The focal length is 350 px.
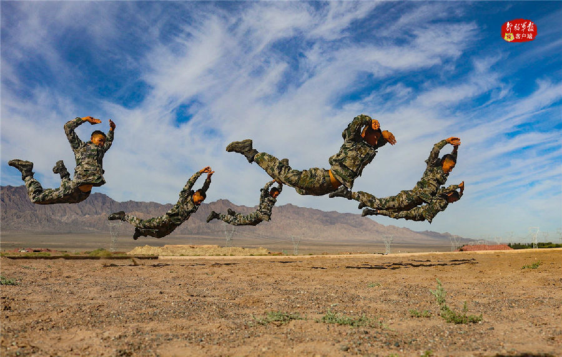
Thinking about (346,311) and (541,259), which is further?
(541,259)

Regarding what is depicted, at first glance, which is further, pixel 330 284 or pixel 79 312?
pixel 330 284

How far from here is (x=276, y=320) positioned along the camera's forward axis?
18.4ft

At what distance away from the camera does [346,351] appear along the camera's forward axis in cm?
429

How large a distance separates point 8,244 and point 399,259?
73.1 m

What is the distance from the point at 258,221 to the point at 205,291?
7.21m

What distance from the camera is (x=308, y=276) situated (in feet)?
41.1

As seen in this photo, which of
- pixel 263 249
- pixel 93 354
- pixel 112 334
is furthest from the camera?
pixel 263 249

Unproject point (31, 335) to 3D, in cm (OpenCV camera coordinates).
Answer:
(-331, 209, 467)

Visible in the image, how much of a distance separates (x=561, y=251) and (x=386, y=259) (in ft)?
31.1

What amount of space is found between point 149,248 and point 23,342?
116 ft

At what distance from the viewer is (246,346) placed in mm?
4461

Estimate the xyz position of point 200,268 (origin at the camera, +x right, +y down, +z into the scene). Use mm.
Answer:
(-3614, 4064, 15844)

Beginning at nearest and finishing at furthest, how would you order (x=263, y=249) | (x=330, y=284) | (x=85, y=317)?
1. (x=85, y=317)
2. (x=330, y=284)
3. (x=263, y=249)

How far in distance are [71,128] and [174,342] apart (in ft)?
39.3

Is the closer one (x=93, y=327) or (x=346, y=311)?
(x=93, y=327)

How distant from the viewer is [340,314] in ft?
20.0

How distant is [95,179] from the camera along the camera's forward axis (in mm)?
13570

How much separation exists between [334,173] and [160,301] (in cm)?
719

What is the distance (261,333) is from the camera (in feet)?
16.3

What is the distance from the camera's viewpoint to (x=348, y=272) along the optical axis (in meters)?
13.9

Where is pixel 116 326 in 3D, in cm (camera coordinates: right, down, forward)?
(-247, 221, 527)

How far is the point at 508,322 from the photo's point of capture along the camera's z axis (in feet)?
18.6
